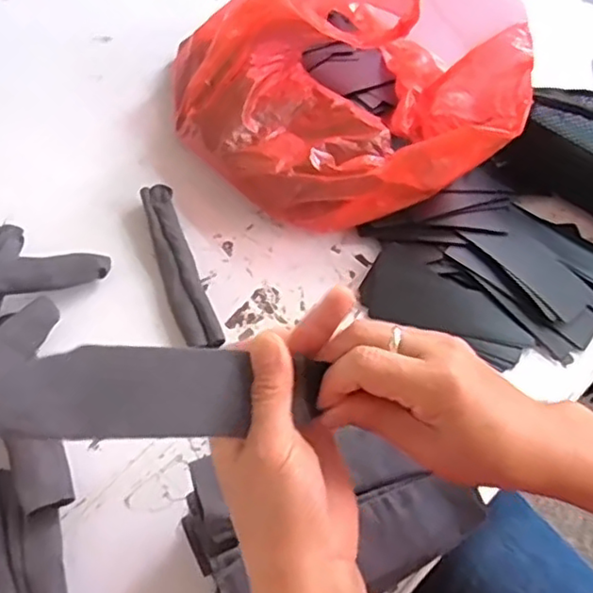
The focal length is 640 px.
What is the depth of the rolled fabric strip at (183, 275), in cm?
61.8
